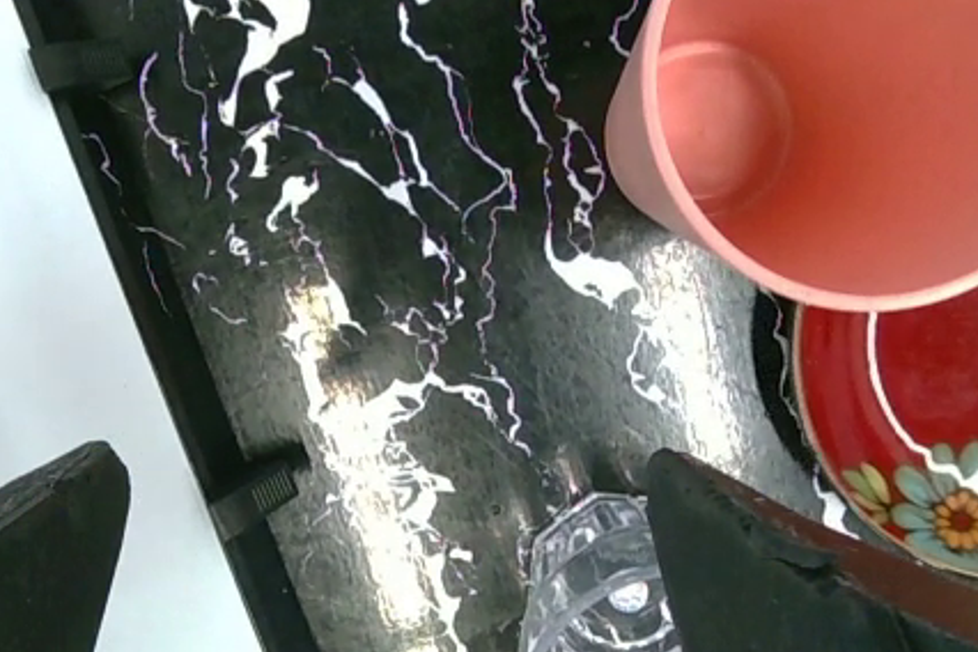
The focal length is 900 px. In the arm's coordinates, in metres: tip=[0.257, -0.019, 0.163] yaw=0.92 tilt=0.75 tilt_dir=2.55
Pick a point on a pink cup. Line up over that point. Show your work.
Pink cup: pixel (875, 88)
Going straight down, the gripper lands at: (424, 353)
Error right in the picture ≈ 0.114 m
Error up in the picture ≈ 0.077 m
Picture right, in the arm's axes = (cos(yaw), sin(yaw)) = (cos(0.92), sin(0.92)) = (0.606, 0.796)
Picture up, in the arm's axes = (-sin(yaw), cos(yaw)) = (-0.796, 0.606)
Move = error right × picture right + error up × picture up = 0.114 × (0.606, 0.796) + 0.077 × (-0.796, 0.606) = (0.008, 0.137) m
Target = tip + move = (0.257, -0.019) + (0.008, 0.137) = (0.265, 0.118) m
Distance to move = √(0.008² + 0.137²) = 0.137 m
Lined up to begin with (within 0.02 m)? 0.137 ≥ 0.02, so no
